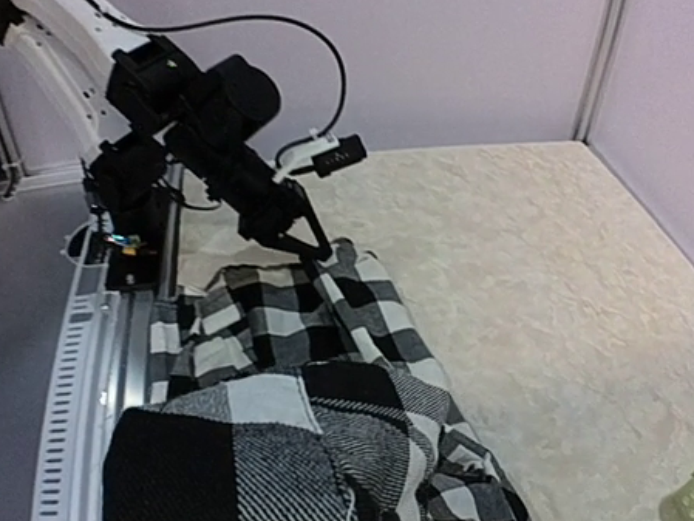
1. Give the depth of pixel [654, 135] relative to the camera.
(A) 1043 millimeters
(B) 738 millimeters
(B) 738 millimeters
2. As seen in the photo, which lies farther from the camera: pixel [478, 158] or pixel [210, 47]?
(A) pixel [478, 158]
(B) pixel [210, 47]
(A) pixel [478, 158]
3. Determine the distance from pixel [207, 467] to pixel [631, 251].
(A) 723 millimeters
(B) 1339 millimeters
(A) 723 millimeters
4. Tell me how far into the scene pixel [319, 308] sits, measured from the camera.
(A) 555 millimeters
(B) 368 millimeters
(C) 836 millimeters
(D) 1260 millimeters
(A) 555 millimeters
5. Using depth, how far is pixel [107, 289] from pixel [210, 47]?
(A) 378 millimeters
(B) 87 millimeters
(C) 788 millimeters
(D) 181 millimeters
(A) 378 millimeters
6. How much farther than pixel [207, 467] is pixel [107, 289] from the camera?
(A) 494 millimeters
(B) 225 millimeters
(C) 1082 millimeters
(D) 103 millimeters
(A) 494 millimeters
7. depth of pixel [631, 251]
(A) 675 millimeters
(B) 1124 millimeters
(A) 675 millimeters
